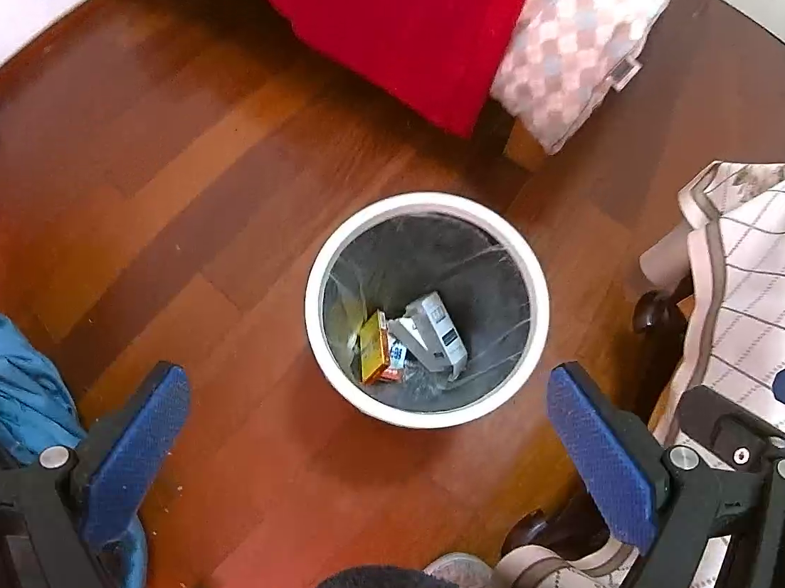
Teleop here, how wide is the round white-rimmed bin so I can set the jaws?

Around 24.0 centimeters.

Estimate the camera's range to the round white-rimmed bin.

Around 51.7 centimeters.

